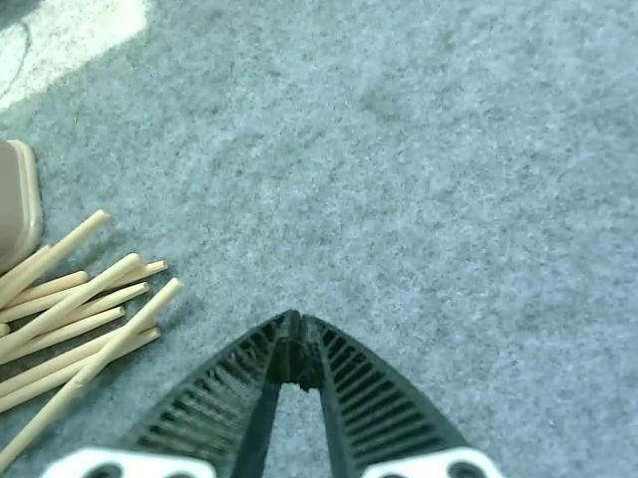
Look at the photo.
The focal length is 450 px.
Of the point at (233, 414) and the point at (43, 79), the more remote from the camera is the point at (43, 79).
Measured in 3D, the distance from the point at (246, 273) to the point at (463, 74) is 12.0cm.
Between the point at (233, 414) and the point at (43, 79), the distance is 24.8cm.
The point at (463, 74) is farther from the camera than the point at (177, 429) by 10.5cm.
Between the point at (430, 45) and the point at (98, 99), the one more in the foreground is the point at (430, 45).
